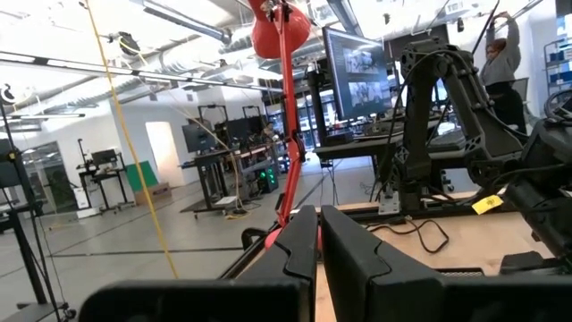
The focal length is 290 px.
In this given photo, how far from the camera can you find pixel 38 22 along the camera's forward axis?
3.57 metres

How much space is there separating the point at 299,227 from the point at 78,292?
371.6 cm

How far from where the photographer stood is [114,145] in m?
6.06

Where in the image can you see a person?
[502, 66]

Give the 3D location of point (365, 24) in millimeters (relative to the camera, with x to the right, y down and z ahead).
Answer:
(1329, -2418, 4980)

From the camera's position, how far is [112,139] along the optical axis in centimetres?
604.2

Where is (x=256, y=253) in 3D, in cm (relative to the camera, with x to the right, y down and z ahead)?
(-7.6, 21.8, 70.6)

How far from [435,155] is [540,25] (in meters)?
5.40

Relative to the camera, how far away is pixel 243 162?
205.72 inches

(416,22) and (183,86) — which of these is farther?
(183,86)

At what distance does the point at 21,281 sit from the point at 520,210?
4449mm

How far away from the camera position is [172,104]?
6.00 metres

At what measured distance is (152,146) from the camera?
5.97m

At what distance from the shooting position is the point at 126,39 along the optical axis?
171.62 inches

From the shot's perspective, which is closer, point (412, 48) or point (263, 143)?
point (412, 48)

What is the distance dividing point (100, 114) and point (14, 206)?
4.51 metres

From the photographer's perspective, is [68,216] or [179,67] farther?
[68,216]

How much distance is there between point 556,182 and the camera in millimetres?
351
